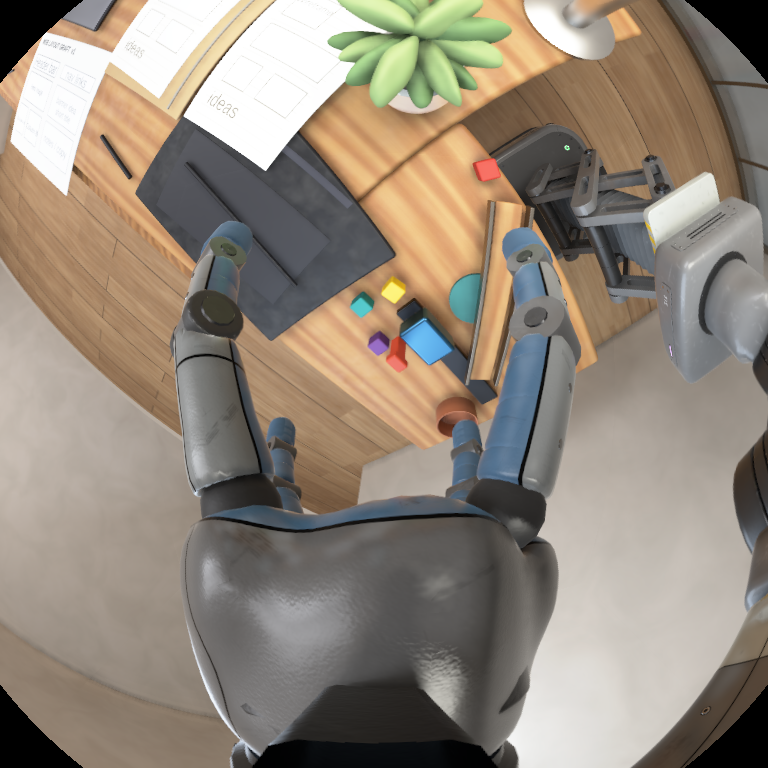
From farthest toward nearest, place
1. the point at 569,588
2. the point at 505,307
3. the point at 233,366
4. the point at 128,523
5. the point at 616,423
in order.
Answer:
the point at 128,523, the point at 616,423, the point at 569,588, the point at 505,307, the point at 233,366

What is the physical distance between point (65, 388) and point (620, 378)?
4.34 m

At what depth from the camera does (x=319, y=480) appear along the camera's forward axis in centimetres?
265.4

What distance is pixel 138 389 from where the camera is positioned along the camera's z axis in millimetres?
2051

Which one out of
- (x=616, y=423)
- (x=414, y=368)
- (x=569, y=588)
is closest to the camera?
(x=414, y=368)

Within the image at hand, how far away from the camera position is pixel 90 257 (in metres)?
1.17

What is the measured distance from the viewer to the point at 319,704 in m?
0.01

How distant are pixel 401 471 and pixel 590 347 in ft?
5.34

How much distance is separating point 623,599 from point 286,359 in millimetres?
2043

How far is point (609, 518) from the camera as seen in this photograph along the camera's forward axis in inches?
34.31

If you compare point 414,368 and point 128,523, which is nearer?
point 414,368

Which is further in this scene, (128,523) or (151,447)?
(151,447)

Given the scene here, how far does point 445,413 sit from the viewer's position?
720 mm

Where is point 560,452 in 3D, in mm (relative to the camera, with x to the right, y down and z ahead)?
(34, 13, 49)

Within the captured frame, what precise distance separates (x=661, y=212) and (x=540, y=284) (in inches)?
17.92

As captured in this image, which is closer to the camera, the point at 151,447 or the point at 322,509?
the point at 151,447

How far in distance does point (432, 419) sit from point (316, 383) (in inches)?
44.39

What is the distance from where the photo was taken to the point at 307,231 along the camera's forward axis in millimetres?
473

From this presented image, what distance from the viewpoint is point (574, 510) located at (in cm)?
101.7

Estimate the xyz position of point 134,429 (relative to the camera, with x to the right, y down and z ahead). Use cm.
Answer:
(-247.2, 45.1, 215.1)

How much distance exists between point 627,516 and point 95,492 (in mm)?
3642

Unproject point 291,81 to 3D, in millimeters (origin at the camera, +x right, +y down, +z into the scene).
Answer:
(-150, -492, 278)

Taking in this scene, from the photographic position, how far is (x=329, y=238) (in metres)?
0.48
